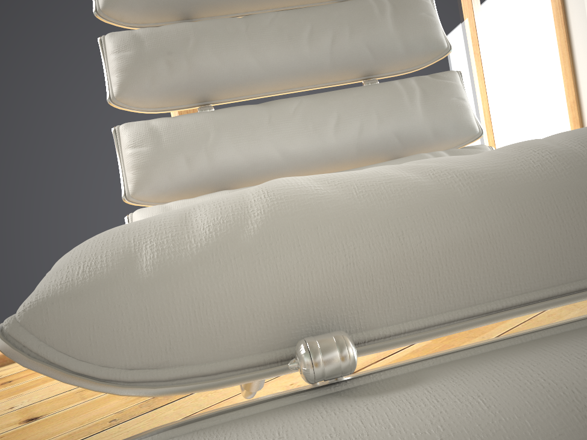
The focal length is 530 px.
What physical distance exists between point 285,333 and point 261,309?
0.02 meters

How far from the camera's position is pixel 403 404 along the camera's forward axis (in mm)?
216

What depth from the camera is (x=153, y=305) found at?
25cm

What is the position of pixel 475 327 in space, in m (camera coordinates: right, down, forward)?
(0.09, 0.05, 0.27)

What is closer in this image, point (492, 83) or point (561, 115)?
point (492, 83)

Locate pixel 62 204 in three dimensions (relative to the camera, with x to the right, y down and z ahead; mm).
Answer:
(-747, -49, 1717)

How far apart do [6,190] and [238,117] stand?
3.85 feet

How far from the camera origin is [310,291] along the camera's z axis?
26cm

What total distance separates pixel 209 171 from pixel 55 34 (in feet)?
4.21

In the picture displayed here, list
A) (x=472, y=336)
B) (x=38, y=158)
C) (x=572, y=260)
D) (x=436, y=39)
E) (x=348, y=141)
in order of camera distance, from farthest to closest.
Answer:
(x=38, y=158) → (x=472, y=336) → (x=436, y=39) → (x=348, y=141) → (x=572, y=260)

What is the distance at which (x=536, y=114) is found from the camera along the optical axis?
3333mm

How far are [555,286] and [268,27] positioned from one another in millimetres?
660

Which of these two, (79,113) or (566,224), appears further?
(79,113)

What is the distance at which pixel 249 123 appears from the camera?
770 millimetres

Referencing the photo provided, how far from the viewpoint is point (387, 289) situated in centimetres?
26

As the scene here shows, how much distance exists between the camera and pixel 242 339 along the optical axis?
25 cm

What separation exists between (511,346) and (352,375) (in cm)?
8

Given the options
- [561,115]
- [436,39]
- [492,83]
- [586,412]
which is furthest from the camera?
[561,115]

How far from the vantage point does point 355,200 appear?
0.91 feet

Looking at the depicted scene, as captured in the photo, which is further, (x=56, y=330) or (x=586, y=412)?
(x=56, y=330)

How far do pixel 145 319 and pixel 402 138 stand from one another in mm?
637

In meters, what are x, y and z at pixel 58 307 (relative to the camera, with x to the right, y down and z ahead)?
(-0.11, 0.04, 0.24)

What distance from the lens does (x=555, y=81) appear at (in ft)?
11.4
